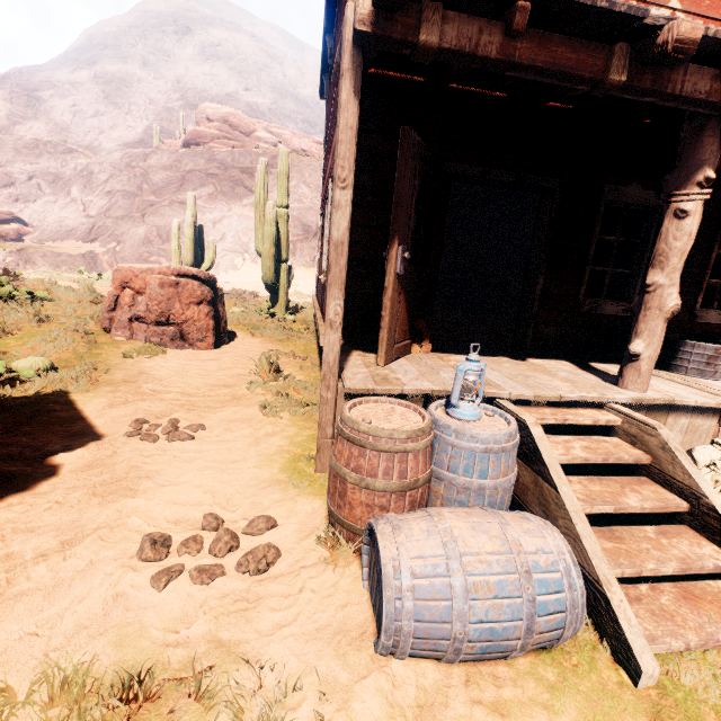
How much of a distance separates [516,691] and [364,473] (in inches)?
48.0

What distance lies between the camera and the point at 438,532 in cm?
183

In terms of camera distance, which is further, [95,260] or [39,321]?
[95,260]

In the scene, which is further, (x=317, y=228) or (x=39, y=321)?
(x=317, y=228)

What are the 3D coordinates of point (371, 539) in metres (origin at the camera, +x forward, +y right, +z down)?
(2.12, 0.06, 1.05)

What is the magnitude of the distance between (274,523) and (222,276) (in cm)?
2556

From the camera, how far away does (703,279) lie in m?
5.43

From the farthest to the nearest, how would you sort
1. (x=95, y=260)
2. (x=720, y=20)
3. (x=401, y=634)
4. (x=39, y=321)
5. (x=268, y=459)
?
(x=95, y=260), (x=39, y=321), (x=720, y=20), (x=268, y=459), (x=401, y=634)

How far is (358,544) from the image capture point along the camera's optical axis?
91.6 inches

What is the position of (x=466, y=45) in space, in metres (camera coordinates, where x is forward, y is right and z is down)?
(2.42, 0.71, -2.11)

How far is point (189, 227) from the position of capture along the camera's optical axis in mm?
11836

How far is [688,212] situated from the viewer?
3176mm

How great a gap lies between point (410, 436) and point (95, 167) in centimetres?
5240

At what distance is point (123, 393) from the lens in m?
4.70

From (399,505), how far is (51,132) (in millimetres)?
87049

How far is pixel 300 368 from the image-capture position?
6809 mm

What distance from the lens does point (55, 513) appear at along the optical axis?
2504mm

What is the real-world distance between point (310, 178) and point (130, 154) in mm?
21280

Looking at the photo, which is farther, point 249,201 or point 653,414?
point 249,201

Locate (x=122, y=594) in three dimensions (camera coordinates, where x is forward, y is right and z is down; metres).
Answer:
(1.96, -1.29, 1.27)

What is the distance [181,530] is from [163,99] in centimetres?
8499

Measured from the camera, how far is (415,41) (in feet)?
7.79

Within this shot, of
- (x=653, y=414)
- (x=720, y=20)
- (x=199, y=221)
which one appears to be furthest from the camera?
(x=199, y=221)
